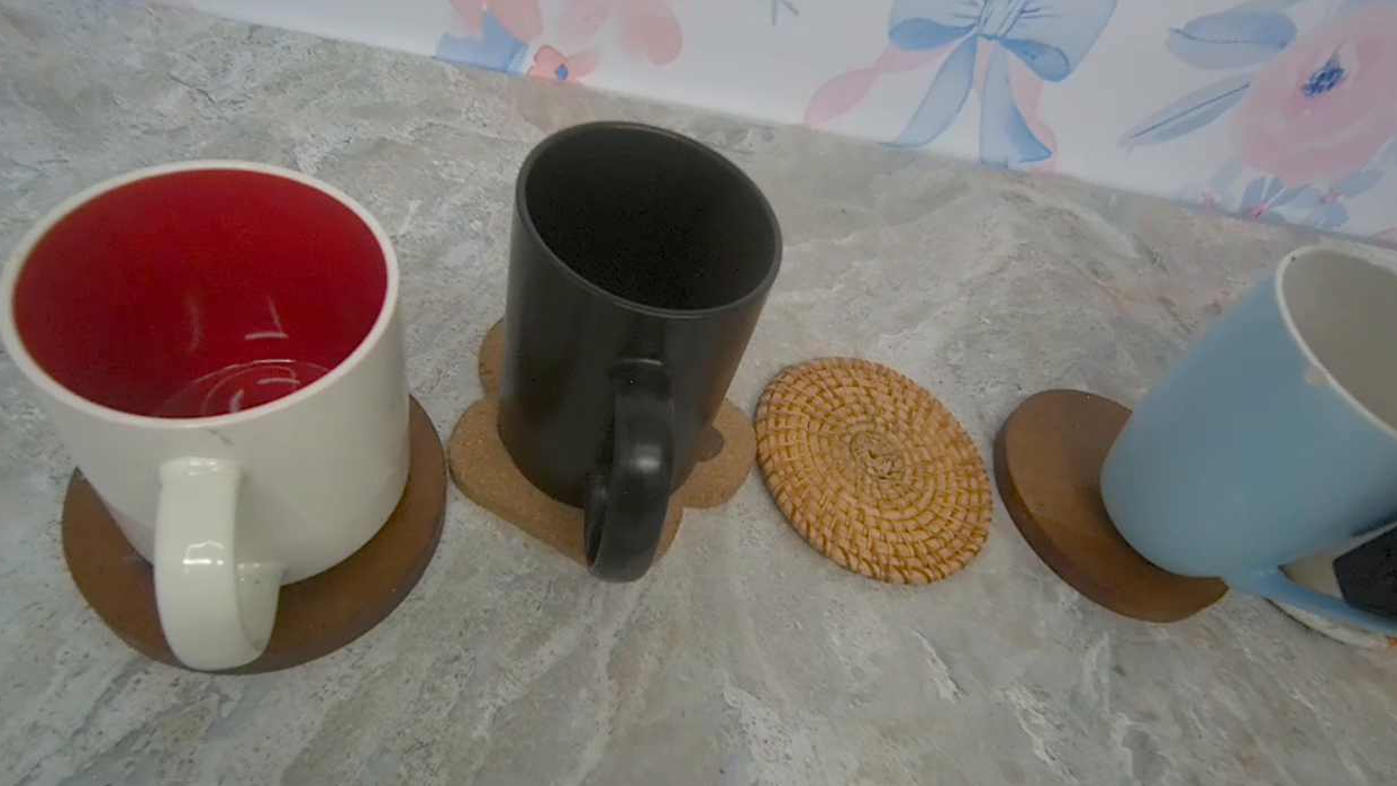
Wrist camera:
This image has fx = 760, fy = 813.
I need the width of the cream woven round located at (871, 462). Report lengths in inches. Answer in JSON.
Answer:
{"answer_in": 4.2}
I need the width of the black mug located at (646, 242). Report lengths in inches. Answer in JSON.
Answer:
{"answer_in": 2.7}
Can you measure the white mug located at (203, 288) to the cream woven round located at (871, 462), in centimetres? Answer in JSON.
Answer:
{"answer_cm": 24.5}
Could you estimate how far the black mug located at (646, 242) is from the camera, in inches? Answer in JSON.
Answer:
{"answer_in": 10.7}
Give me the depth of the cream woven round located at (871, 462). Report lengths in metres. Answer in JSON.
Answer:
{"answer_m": 0.319}
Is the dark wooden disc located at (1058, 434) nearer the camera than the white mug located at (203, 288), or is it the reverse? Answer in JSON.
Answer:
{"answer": "white mug"}
